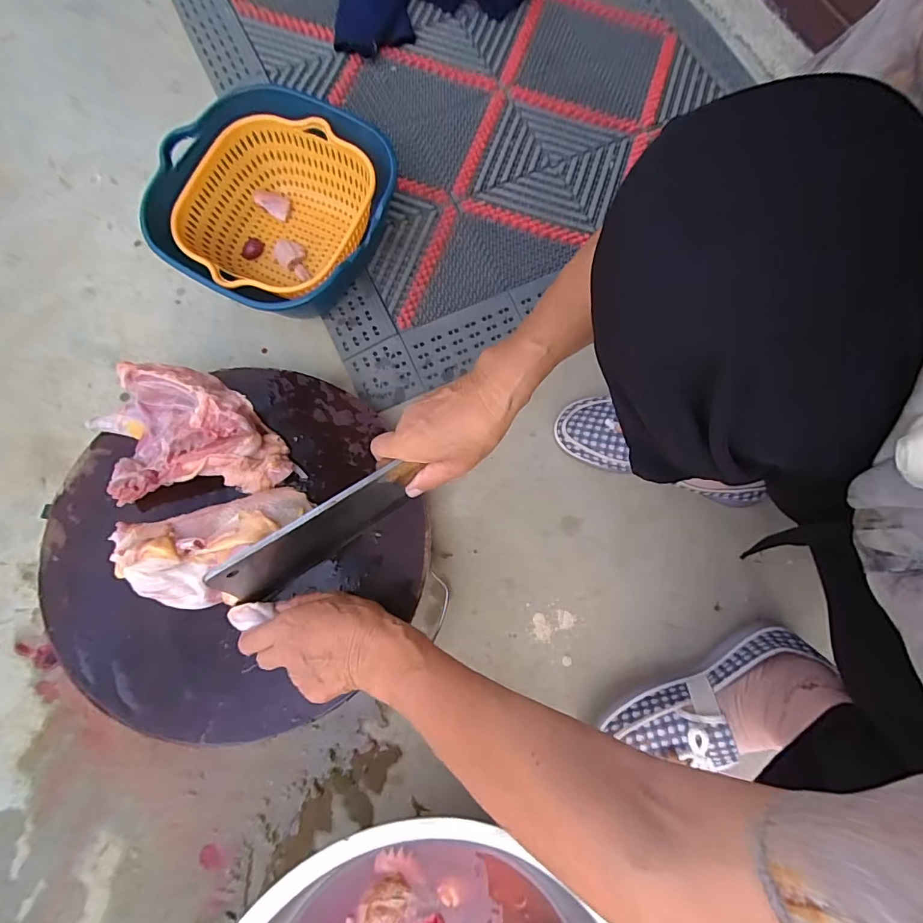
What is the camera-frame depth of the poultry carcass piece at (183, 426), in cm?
46.4
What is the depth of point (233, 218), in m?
0.504
